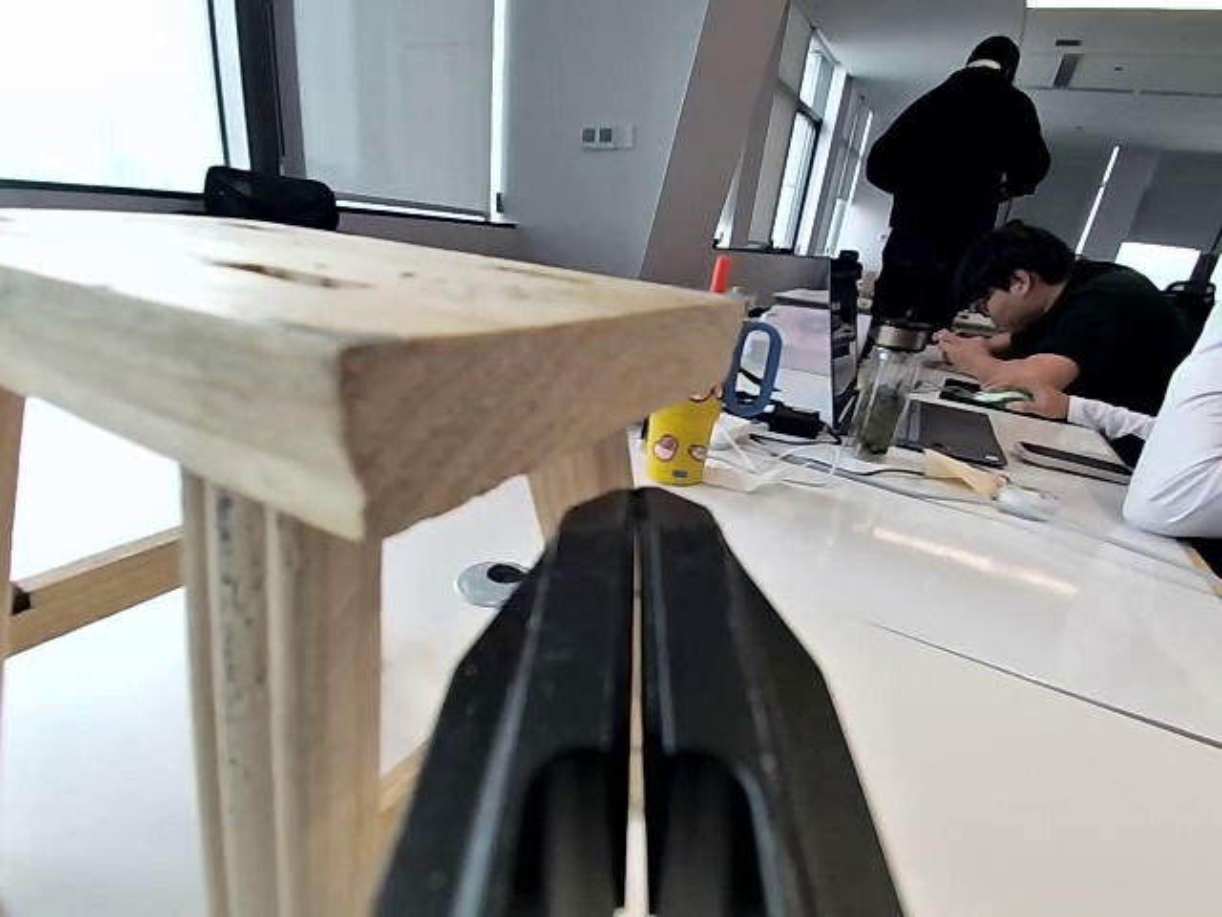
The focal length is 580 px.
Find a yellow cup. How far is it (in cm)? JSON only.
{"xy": [680, 428], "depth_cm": 62.1}
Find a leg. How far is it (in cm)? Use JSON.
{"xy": [281, 593], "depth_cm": 8.3}
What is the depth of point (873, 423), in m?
0.787
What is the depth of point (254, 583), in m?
0.084
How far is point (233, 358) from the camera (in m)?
0.068
